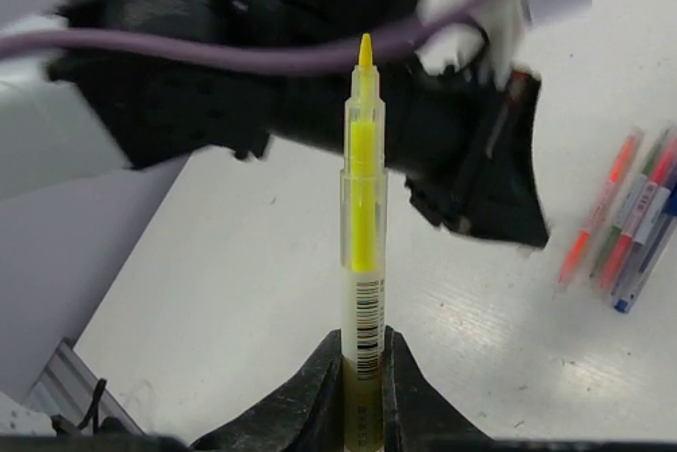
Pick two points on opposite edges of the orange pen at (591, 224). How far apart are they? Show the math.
Actual size ≈ 14.8 cm
Edges: (561, 285), (640, 130)
Apparent size = √((640 - 561)² + (285 - 130)²) = 174 px
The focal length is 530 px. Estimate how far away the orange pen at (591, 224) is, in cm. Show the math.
Distance from the camera = focal length · actual size / apparent size = 530 · 14.8 / 174 = 45.1 cm
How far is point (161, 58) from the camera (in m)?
0.213
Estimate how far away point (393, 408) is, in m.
0.090
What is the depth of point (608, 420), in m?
0.371
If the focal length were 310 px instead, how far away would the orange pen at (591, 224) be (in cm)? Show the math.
Distance from the camera = focal length · actual size / apparent size = 310 · 14.8 / 174 = 26.4 cm
